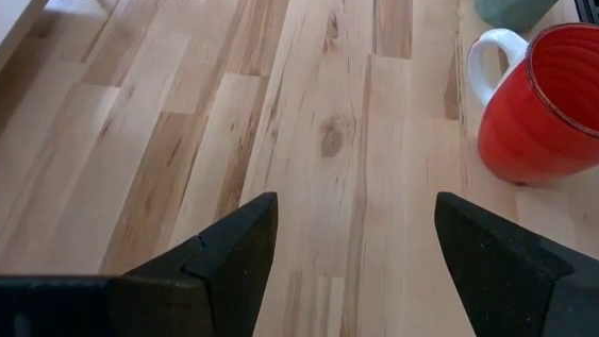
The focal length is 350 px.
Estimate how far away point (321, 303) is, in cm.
24.1
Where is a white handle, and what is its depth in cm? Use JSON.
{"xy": [501, 37], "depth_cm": 24.0}
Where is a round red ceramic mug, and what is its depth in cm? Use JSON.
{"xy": [577, 102], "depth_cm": 25.8}
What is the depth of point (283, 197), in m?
0.27
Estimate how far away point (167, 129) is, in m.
0.30
